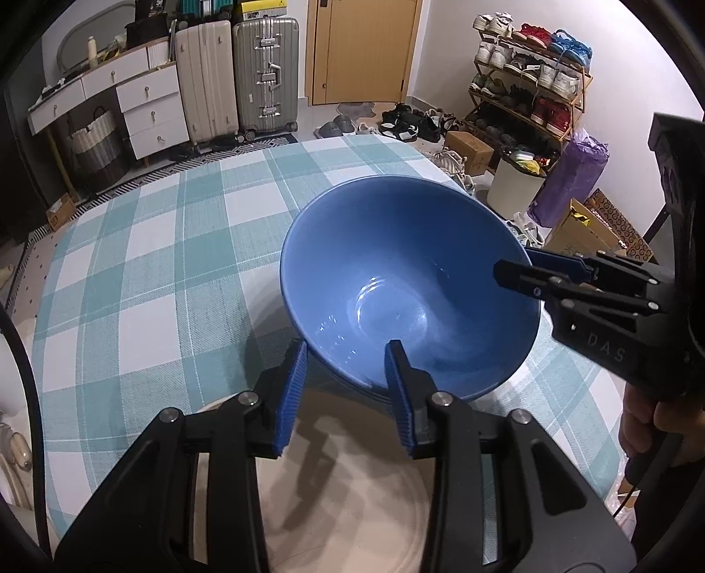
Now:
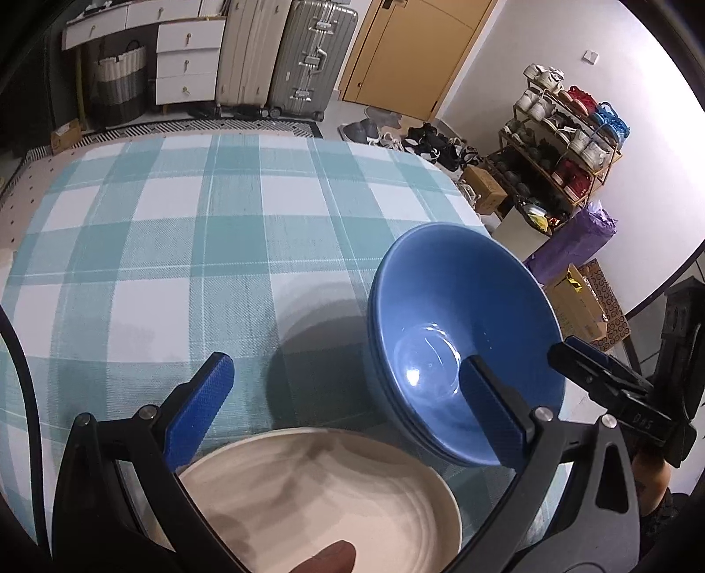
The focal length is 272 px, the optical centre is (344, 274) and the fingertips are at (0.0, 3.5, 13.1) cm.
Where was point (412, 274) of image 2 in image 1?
[339, 235]
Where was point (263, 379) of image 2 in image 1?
[241, 362]
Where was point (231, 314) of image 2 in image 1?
[210, 313]
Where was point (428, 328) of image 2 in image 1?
[379, 284]
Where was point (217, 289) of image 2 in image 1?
[197, 296]
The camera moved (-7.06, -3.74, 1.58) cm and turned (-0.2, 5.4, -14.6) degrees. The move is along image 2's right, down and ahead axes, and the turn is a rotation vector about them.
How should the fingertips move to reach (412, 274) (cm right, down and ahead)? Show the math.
In image 1: (339, 235)
Lens distortion: small
With the camera's turn undone = (339, 235) rotated by (0.2, -5.4, 14.6) degrees = (324, 231)
Shift in x = 324 - 412 = -88 px
Pixels from centre = 324 - 344 = -20 px
Depth = (focal length · move right - pixels from centre · move ahead) / shift = (272 · (-7.06) - (-20) · 1.58) / (-88) = (-1920.32 - (-31.6)) / (-88) = -1888.72 / (-88) = 21.5 cm
Right of the camera = (x - centre x) · depth / focal length = (412 - 344) · 21.5 / 272 = 5.4 cm
Down from the camera = (y - centre y) · depth / focal length = (274 - 274) · 21.5 / 272 = 0.0 cm
Offset = (right, down, depth) - fingertips = (5.4, 0.0, 21.5) - (0.0, 3.5, 13.1) = (5.4, -3.5, 8.4) cm
Is that point where the fingertips would close? no
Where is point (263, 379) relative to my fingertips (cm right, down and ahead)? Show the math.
In image 1: (241, 362)
Lens distortion: too large to triangulate
Estimated depth ≈ 21.4 cm
Right of the camera ≈ -7.0 cm
Down from the camera ≈ 9.1 cm
Offset = (right, down, depth) - fingertips = (-7.0, 9.1, 21.4) - (0.0, 3.5, 13.1) = (-7.0, 5.6, 8.3) cm
Is that point where the fingertips would close? no
